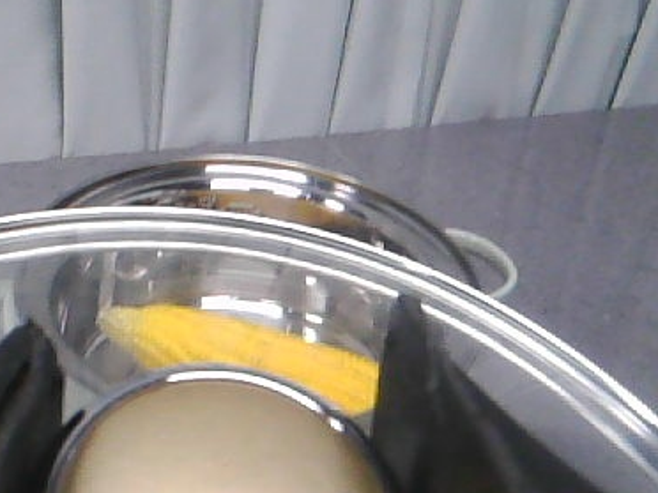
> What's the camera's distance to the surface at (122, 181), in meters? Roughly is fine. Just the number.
0.49
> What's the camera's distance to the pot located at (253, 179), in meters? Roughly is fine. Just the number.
0.53
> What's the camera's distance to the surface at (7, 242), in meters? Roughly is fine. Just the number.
0.19
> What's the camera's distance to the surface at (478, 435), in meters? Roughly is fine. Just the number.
0.09
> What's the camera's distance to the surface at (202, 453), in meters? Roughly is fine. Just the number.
0.10
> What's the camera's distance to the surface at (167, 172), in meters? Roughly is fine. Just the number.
0.51
